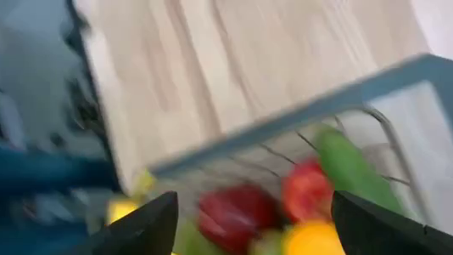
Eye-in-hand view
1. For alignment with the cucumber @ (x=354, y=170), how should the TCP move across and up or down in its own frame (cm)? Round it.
The sideways and vertical offset from the gripper's axis to the cucumber @ (x=354, y=170) is 8 centimeters right and 2 centimeters down.
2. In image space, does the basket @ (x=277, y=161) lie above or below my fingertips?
In the photo, the basket @ (x=277, y=161) is above the fingertips.
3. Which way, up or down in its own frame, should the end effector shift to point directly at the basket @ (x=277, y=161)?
In the gripper's frame, pointing straight at the basket @ (x=277, y=161) requires the gripper to move down.
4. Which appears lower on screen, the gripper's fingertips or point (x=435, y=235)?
In the photo, point (x=435, y=235) appears lower than the gripper's fingertips.
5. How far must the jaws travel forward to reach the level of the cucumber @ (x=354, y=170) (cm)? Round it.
The cucumber @ (x=354, y=170) lies ahead of the gripper tips, along the gripper axis, by 8 centimeters.
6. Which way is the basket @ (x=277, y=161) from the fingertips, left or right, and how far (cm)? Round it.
Centering the tool tip on the basket @ (x=277, y=161) calls for a sideways translation of 5 centimeters right.
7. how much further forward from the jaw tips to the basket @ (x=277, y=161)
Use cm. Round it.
For the fingertips to be even with the basket @ (x=277, y=161), the arm must advance 20 centimeters.
